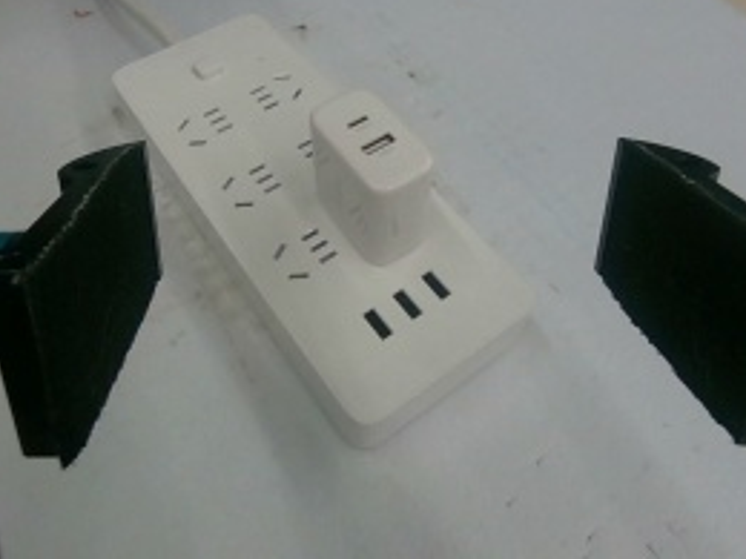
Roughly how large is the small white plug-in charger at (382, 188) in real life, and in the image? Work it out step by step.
Physical size ≈ 6.1 cm
Opposite edges: (326, 105), (417, 241)
Apparent size = √((417 - 326)² + (241 - 105)²) = 164 px
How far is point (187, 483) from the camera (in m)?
0.224
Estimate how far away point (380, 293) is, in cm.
23.5
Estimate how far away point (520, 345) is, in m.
0.254
